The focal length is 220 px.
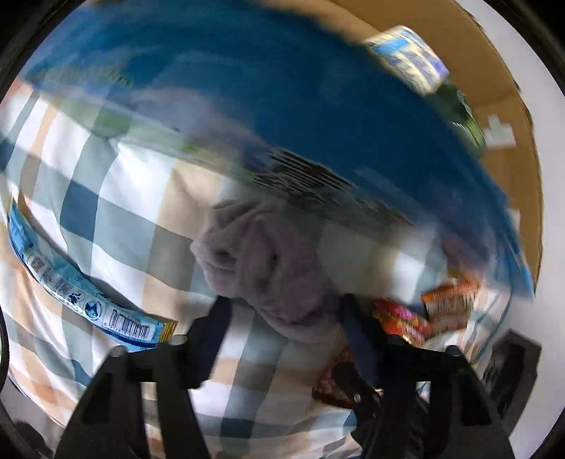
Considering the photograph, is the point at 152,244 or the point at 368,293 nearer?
the point at 152,244

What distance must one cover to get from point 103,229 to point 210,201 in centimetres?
5.7

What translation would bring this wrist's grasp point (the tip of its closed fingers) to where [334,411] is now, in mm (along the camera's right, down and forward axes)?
(42, 107, 3)

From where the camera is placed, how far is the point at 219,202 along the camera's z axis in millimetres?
100

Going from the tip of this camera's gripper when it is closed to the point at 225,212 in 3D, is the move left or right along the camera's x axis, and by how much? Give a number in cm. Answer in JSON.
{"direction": "left", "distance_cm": 2.6}

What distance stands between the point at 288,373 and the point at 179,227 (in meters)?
0.106

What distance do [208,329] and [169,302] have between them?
0.108 feet

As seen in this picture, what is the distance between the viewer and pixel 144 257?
0.089m

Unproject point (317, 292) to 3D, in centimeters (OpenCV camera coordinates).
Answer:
(1.6, 2.6, 10.1)

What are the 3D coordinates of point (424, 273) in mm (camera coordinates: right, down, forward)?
(106, 26, 137)

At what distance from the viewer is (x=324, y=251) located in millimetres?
116

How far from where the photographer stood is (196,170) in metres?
0.095

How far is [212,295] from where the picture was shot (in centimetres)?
10.2

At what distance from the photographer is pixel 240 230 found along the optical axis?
0.095 meters

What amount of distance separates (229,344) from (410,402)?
0.306ft

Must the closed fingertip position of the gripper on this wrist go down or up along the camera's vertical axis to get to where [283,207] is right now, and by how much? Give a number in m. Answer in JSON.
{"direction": "up", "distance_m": 0.050}

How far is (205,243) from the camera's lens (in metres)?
0.092

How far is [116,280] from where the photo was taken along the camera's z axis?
8.5 cm

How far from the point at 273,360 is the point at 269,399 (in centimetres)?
3.5

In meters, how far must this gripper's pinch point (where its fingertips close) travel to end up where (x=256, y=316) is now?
0.026

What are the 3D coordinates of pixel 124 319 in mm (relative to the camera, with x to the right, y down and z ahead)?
(-84, 43, 86)

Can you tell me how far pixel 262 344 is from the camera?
11.2 centimetres

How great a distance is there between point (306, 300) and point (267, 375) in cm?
6.1

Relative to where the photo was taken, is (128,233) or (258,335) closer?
(128,233)

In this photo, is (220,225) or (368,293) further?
(368,293)
